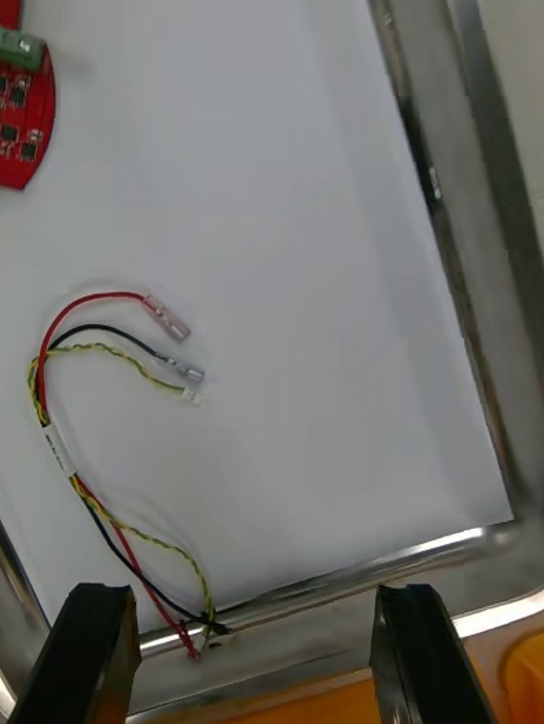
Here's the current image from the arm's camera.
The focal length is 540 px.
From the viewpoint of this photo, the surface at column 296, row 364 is 0.223m away.
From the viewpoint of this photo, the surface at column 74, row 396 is 0.221m away.
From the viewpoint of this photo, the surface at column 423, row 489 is 0.240m away.
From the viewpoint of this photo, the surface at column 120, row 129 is 0.196m away.
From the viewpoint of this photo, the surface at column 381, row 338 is 0.222m away.
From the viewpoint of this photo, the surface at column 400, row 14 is 0.185m away.
